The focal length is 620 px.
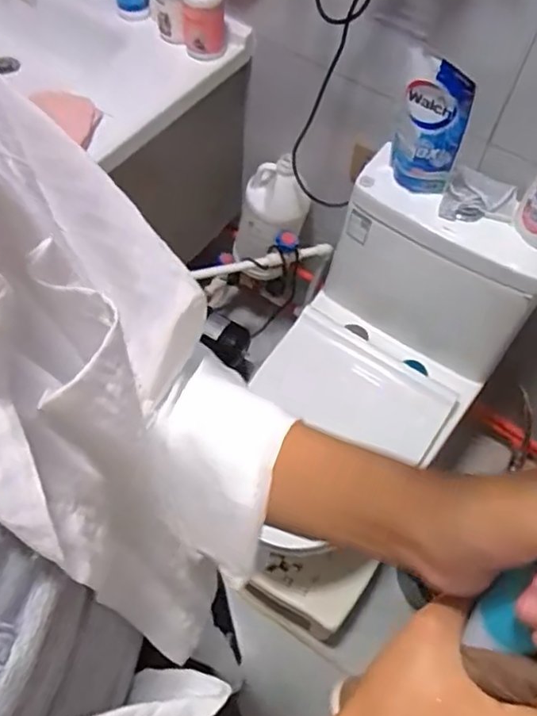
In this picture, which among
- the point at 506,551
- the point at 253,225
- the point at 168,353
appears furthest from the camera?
the point at 253,225

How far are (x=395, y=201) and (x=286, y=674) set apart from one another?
1009 mm

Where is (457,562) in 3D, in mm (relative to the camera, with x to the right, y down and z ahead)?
(79, 85, 263)

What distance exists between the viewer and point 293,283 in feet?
5.55

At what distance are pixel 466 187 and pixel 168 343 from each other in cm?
89.0

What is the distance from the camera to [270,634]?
140.0 cm

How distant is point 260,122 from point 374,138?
240mm

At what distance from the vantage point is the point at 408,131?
1.03 m

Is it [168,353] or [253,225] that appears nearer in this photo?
[168,353]

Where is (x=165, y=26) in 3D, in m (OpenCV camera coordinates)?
(-0.194, -0.625, 1.154)

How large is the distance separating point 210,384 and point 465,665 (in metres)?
0.20

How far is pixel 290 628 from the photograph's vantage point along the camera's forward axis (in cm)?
139.8

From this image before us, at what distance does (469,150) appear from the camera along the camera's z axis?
1.15 m

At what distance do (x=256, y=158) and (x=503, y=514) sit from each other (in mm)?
1205

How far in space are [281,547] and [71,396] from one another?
0.90 m

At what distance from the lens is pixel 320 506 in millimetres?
318

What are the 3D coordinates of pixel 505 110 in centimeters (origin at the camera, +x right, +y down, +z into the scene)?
(40.5, -42.3, 103.7)

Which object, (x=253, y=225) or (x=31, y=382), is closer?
(x=31, y=382)

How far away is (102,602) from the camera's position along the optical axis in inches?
13.70

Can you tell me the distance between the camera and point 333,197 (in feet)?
4.49

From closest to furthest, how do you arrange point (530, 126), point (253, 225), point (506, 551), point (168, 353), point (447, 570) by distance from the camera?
point (506, 551) → point (447, 570) → point (168, 353) → point (530, 126) → point (253, 225)

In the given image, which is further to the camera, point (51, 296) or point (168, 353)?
point (168, 353)

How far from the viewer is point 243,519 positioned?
0.34 metres
